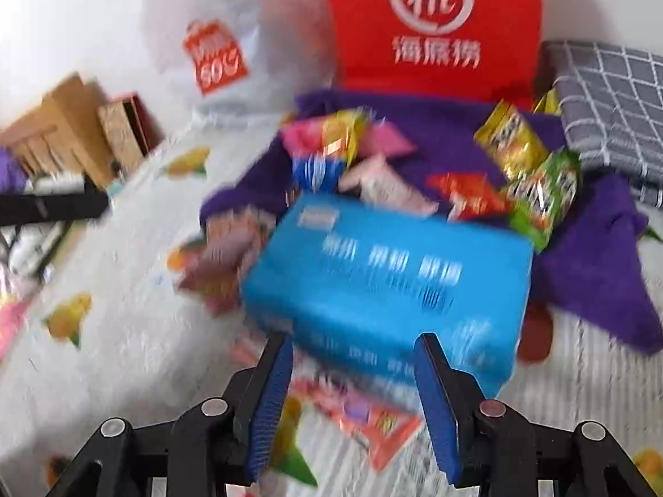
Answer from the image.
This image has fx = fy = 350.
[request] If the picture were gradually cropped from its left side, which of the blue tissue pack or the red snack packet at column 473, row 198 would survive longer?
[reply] the red snack packet
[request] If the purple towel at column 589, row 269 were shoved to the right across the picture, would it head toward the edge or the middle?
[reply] the edge
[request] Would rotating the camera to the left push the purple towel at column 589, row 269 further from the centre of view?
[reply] yes
